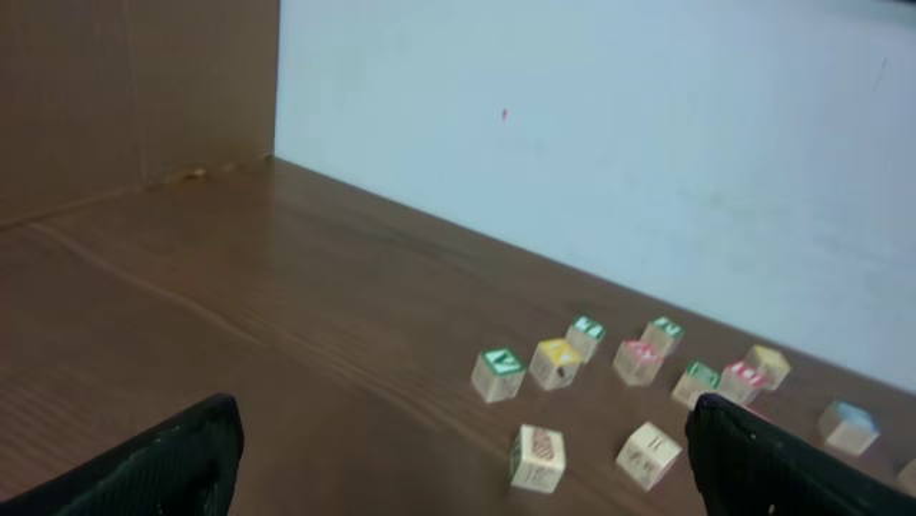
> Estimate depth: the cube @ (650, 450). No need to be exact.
The camera is 33 cm from the cube @ (650, 450).
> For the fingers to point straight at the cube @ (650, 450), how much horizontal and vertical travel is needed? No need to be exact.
I'd say 14 cm right and 20 cm down.
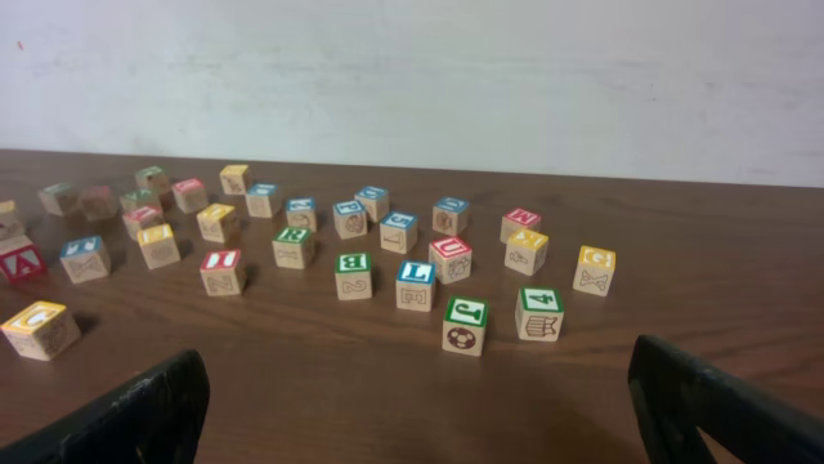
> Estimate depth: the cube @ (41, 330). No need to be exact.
The camera is 31 cm from the cube @ (41, 330).
